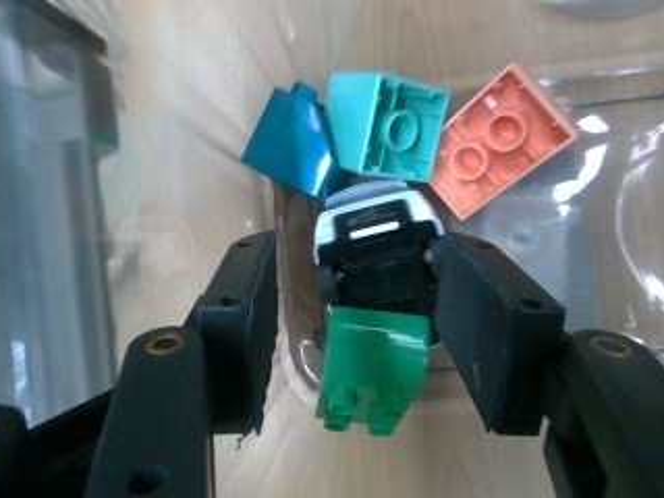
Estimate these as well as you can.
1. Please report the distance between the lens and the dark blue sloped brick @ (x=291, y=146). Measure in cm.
About 15.2 centimetres from the camera.
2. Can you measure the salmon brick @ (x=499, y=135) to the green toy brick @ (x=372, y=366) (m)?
That's roughly 0.092 metres.
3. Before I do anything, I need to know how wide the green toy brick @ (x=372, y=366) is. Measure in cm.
Just about 3.1 centimetres.
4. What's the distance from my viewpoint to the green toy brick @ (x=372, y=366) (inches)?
5.5 inches or so.
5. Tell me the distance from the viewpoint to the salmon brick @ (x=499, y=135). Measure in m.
Estimated at 0.159 metres.
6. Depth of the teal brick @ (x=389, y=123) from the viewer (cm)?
About 14.8 centimetres from the camera.
